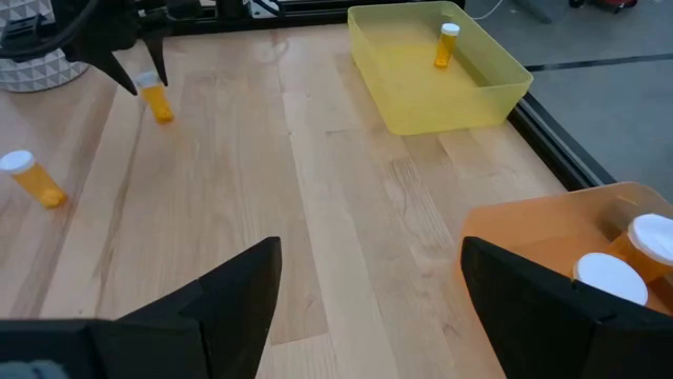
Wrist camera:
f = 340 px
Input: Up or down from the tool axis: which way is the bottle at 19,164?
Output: Down
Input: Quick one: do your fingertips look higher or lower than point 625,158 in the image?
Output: Lower
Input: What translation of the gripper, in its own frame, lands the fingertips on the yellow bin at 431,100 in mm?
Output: Right 100 millimetres, up 15 millimetres, forward 320 millimetres
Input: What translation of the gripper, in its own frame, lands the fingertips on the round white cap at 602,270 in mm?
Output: Right 184 millimetres, down 86 millimetres, forward 117 millimetres
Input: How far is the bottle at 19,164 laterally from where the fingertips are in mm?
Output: Left 306 millimetres
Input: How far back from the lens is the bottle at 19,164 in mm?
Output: 313 millimetres
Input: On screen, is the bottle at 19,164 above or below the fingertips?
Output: Above
